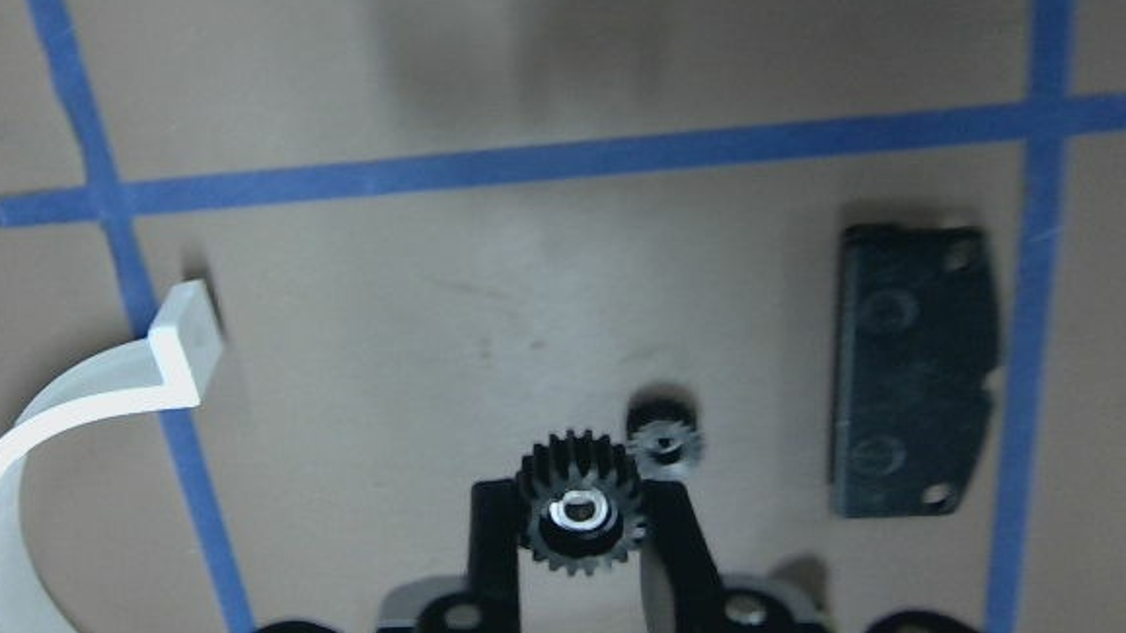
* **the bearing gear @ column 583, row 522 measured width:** 2.0 centimeters
